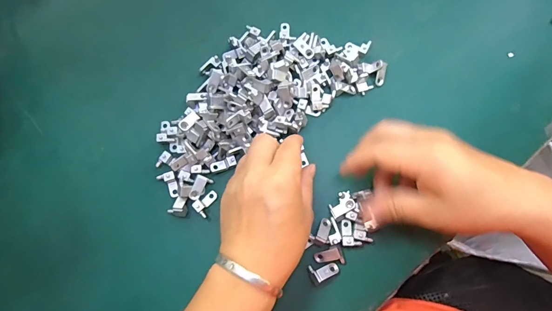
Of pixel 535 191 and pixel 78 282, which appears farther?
pixel 78 282

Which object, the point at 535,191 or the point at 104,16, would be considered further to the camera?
the point at 104,16

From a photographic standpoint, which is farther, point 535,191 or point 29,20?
point 29,20

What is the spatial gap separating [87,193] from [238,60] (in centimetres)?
19.5

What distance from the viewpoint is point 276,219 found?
0.24m

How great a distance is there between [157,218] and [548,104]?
0.39m

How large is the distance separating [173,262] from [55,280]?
105 mm

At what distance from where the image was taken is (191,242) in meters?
0.31

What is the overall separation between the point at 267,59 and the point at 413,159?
16.5 centimetres

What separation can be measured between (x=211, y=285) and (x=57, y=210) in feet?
0.59

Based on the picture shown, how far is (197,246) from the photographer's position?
0.31 m

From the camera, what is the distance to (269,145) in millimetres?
273

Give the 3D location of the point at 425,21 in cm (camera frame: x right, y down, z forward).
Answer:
(15.3, -13.8, 34.5)

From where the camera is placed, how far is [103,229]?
12.39 inches

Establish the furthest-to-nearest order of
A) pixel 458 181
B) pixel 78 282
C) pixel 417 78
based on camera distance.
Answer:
pixel 417 78 > pixel 78 282 > pixel 458 181

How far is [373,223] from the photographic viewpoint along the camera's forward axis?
0.29 m

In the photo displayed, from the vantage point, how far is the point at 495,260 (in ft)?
1.24

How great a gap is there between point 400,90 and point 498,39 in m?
0.12

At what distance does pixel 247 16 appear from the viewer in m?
0.35

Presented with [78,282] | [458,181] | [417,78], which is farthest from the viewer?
[417,78]

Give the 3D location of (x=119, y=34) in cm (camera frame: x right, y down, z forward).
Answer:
(-16.3, -12.7, 35.1)

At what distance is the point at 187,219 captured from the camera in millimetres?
310

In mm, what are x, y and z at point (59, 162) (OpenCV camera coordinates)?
(-211, 7, 328)
